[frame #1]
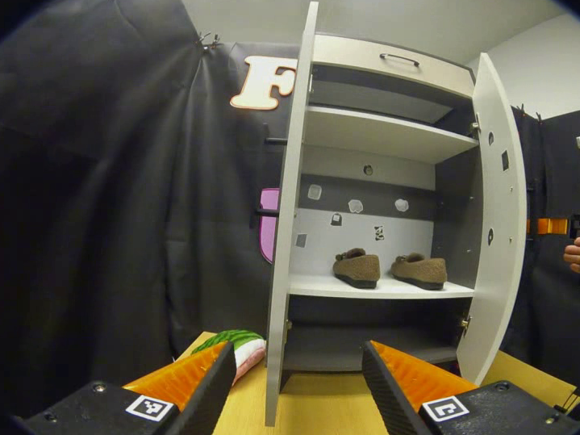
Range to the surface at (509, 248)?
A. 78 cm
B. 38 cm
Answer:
B
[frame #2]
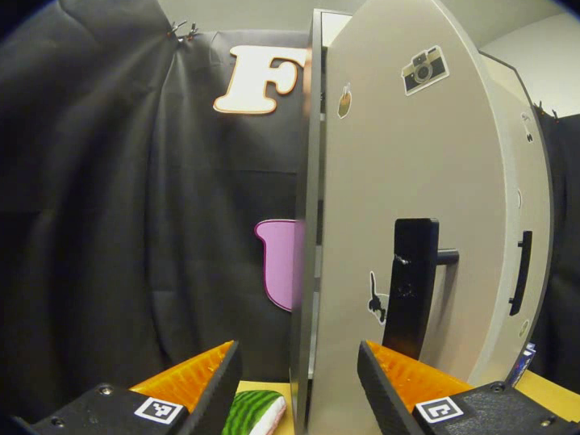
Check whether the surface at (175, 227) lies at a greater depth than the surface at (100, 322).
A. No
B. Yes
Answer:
B
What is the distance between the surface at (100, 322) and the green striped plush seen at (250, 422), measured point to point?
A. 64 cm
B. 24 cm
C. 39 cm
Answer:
C
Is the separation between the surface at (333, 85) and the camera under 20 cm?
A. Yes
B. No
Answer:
B
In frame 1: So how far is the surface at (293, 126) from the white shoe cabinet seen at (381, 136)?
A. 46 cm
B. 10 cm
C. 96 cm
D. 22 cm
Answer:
A
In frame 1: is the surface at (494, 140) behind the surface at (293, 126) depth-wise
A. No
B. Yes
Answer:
B
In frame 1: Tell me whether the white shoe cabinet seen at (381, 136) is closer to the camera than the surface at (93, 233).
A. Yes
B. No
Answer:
B
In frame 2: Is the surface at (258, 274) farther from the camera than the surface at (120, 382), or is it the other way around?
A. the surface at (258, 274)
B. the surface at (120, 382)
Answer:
A
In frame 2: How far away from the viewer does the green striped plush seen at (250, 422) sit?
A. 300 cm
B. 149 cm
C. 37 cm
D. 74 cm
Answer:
C
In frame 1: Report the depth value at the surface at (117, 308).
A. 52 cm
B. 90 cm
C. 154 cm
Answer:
A
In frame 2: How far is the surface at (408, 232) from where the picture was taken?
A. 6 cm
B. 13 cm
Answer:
B
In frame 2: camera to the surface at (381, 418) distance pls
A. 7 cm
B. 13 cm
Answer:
A
